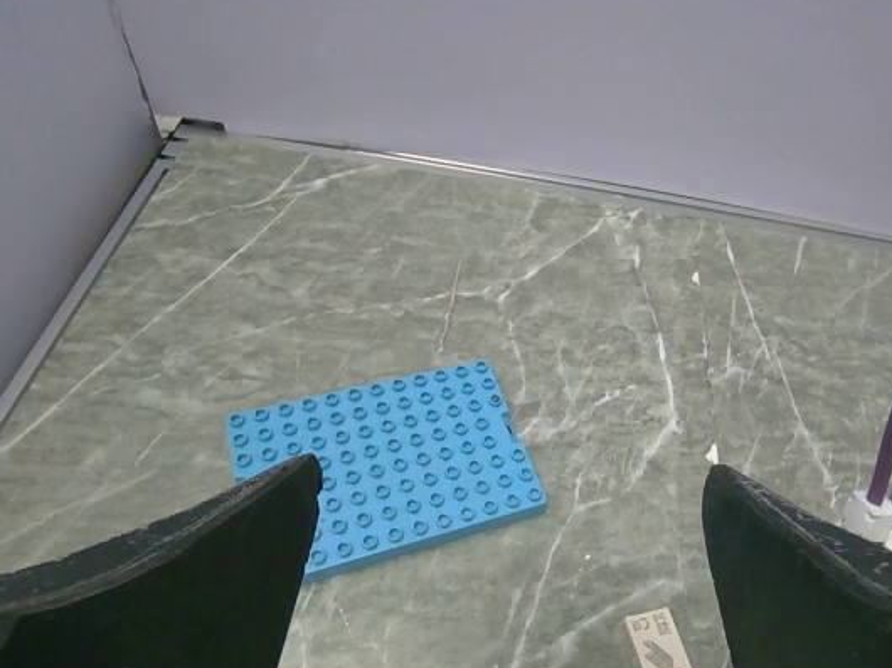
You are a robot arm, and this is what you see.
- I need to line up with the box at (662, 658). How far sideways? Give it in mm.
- Estimate: 82 mm right.
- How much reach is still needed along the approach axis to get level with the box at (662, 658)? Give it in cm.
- Close to 5.3 cm.
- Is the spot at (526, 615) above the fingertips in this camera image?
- No.
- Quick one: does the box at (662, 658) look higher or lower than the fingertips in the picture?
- The box at (662, 658) is lower in the picture.
